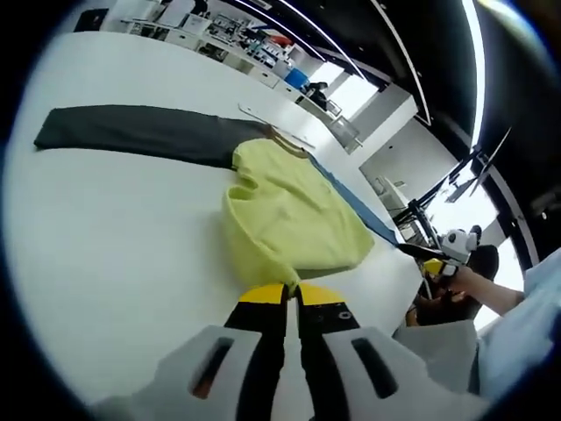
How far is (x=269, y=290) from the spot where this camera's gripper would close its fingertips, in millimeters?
26

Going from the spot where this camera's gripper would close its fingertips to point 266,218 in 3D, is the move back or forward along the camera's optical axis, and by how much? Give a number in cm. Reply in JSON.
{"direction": "forward", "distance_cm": 6.9}

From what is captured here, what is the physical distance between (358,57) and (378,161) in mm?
3121

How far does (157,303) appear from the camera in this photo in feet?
0.308

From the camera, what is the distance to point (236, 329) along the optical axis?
0.203ft

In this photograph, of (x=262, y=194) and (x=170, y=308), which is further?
(x=262, y=194)

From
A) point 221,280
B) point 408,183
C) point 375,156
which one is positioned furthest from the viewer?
point 375,156

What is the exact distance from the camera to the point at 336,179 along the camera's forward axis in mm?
525

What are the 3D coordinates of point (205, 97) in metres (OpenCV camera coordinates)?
(-0.190, -0.244, 0.336)

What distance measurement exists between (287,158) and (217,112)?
6.98 inches

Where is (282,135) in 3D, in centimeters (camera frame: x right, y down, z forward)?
(-1.8, -18.7, 47.1)

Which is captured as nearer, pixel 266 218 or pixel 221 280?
pixel 221 280

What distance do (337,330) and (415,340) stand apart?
0.324m

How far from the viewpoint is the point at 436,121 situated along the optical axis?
3.167 metres

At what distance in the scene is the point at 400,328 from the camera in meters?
0.271

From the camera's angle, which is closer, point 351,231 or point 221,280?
point 221,280

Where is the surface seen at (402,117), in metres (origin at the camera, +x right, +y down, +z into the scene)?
(2.774, -2.163, 3.529)

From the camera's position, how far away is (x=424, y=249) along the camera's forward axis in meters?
0.343

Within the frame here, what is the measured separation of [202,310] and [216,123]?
29.8cm

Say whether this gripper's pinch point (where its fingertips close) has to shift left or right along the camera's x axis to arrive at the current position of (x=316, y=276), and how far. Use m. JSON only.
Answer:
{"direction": "right", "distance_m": 0.038}

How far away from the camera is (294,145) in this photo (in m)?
0.470

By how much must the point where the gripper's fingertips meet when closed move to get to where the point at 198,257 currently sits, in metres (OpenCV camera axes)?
(-0.076, -0.006, 0.017)

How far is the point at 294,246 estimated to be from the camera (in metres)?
0.205

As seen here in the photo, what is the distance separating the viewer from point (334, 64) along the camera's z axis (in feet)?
17.485

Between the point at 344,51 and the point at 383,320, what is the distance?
19.807 ft

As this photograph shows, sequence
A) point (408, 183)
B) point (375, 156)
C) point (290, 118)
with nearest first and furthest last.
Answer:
point (290, 118)
point (408, 183)
point (375, 156)

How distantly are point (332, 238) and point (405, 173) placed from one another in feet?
16.275
